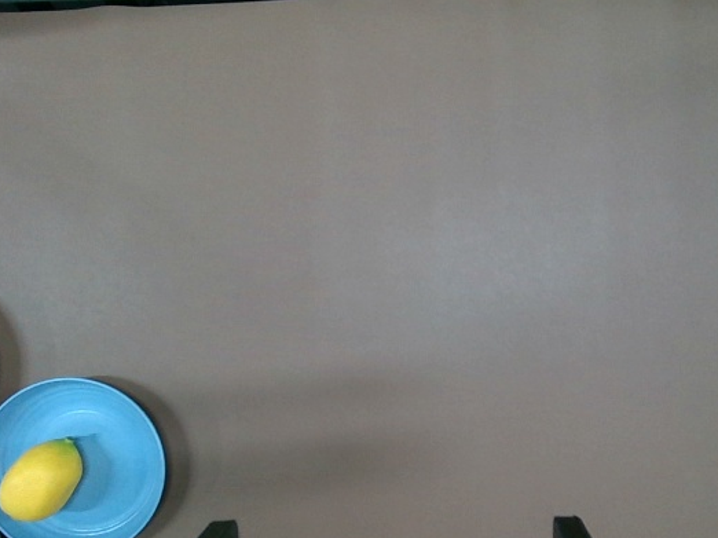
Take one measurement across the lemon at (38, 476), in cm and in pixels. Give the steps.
Physical size ≈ 6.0 cm
Opposite edges: (18, 461), (67, 498)
Size in pixels = √((67 - 18)² + (498 - 461)²) = 61 px
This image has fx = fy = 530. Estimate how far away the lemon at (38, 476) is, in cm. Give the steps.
Depth = focal length · physical size / size in pixels = 530 · 6.0 / 61 = 52.1 cm
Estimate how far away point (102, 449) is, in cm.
58.7
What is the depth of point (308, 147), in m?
0.587
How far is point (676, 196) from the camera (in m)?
0.601
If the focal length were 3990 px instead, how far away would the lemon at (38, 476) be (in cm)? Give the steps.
Depth = focal length · physical size / size in pixels = 3990 · 6.0 / 61 = 392.5 cm
